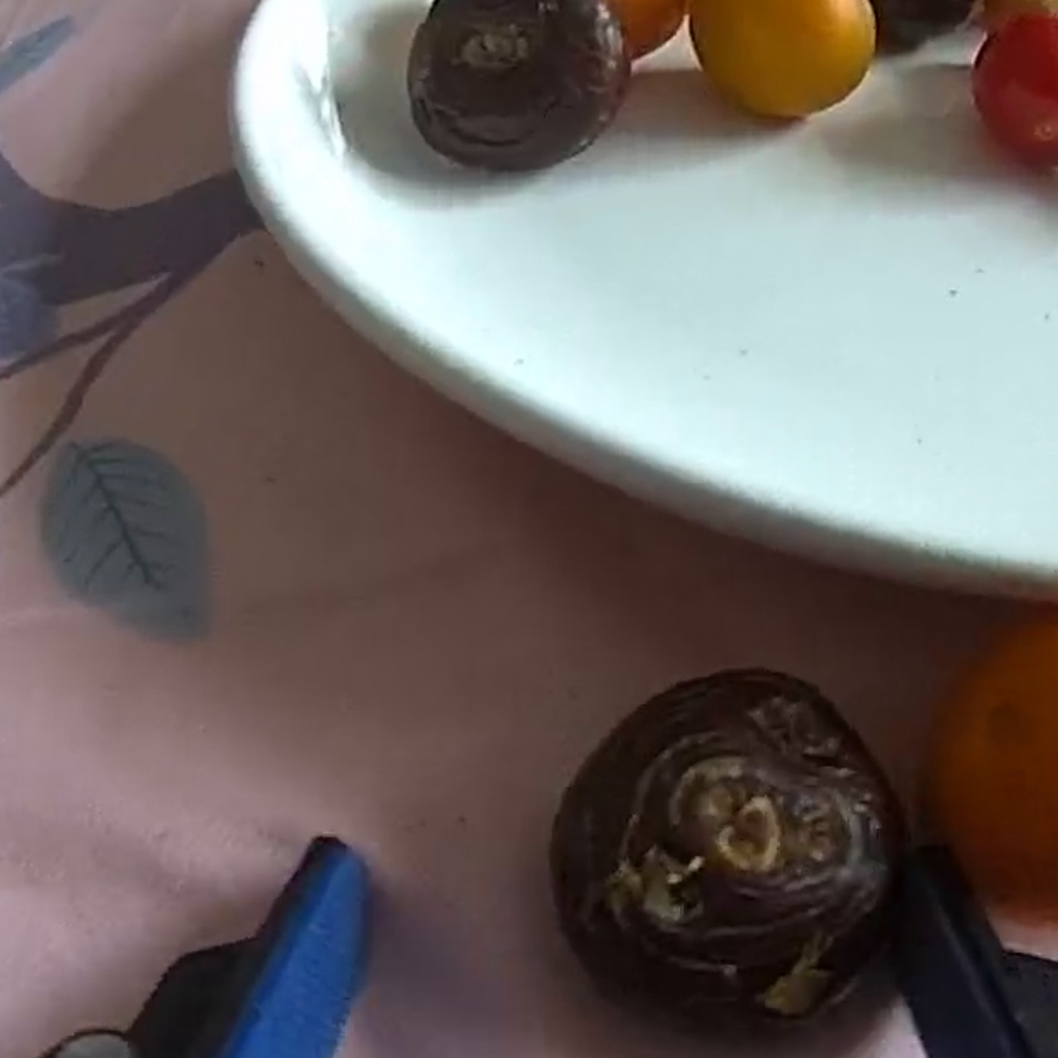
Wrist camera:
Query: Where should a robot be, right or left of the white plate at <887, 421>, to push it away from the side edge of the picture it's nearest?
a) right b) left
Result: a) right
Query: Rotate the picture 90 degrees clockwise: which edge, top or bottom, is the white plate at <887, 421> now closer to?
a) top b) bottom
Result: b) bottom
